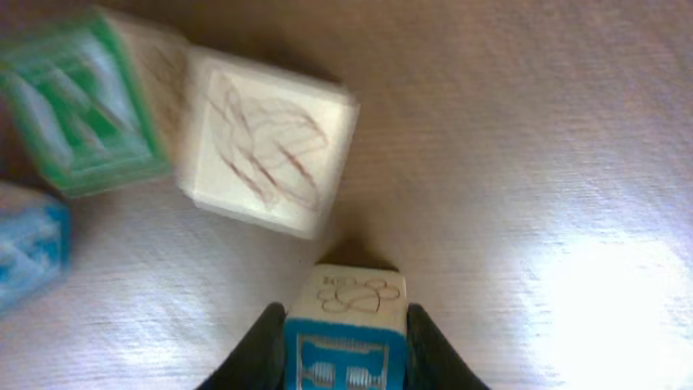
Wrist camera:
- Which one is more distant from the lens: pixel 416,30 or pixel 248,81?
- pixel 416,30
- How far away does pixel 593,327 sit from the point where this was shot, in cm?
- 11.1 cm
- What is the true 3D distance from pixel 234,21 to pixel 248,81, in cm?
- 3.8 cm
